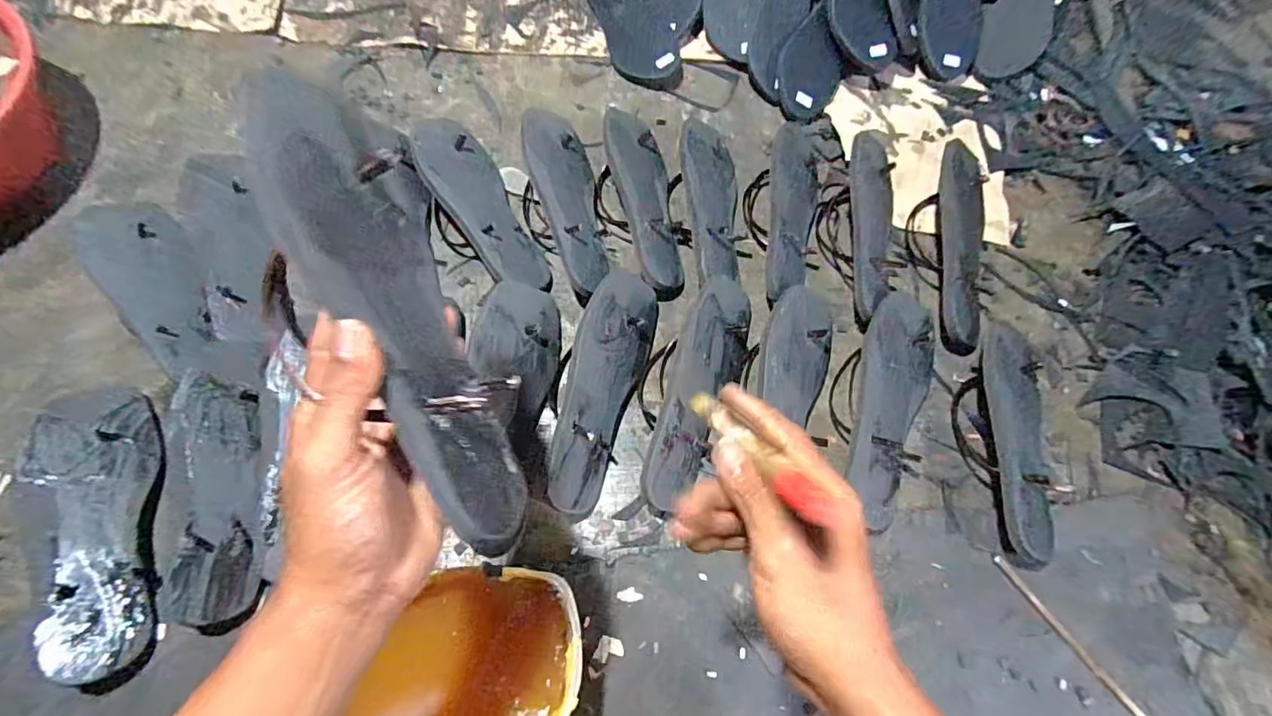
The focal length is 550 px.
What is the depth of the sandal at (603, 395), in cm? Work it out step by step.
Opposite edges: (636, 274), (557, 511)
Physical size: about 25.9 cm
Size in pixels = sqrt((636 - 557)^2 + (511 - 274)^2) = 250 px
Depth = focal length * physical size / size in pixels = 550 * 25.9 / 250 = 57.0 cm
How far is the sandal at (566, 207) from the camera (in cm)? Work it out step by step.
Opposite edges: (530, 108), (595, 289)
Physical size: about 23.0 cm
Size in pixels = sqrt((595 - 530)^2 + (289 - 108)^2) = 192 px
Depth = focal length * physical size / size in pixels = 550 * 23.0 / 192 = 65.9 cm
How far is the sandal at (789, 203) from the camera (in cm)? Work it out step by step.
Opposite edges: (786, 122), (779, 298)
Physical size: about 21.3 cm
Size in pixels = sqrt((786 - 779)^2 + (298 - 122)^2) = 176 px
Depth = focal length * physical size / size in pixels = 550 * 21.3 / 176 = 66.6 cm
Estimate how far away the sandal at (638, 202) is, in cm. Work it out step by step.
Opposite edges: (615, 106), (673, 299)
Physical size: about 24.1 cm
Size in pixels = sqrt((673 - 615)^2 + (299 - 106)^2) = 202 px
Depth = focal length * physical size / size in pixels = 550 * 24.1 / 202 = 65.6 cm
